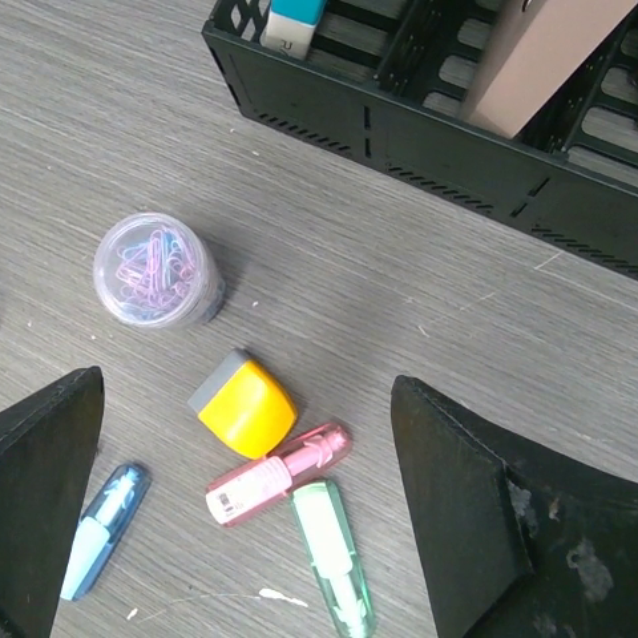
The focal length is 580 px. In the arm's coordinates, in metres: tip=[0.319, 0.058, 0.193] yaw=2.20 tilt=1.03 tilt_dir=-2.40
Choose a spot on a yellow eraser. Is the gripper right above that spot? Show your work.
Yellow eraser: at (241, 404)
Spot straight below the gripper: (309, 395)
Gap right in the picture ≈ -0.035 m
Gap up in the picture ≈ -0.005 m
Picture right, in the arm's axes = (cos(yaw), sin(yaw)) = (cos(2.20), sin(2.20)) = (-0.589, 0.808)
Picture up, in the arm's axes = (-sin(yaw), cos(yaw)) = (-0.808, -0.589)
Move = gap right · picture right + gap up · picture up = -0.035 · (-0.589, 0.808) + (-0.005) · (-0.808, -0.589) = (0.025, -0.025) m
Target = tip + move = (0.319, 0.058) + (0.025, -0.025) = (0.344, 0.033) m
Distance to move = √(0.025² + (-0.025)²) = 0.035 m
Lined up (within 0.02 m)? 0.035 ≥ 0.02, so no
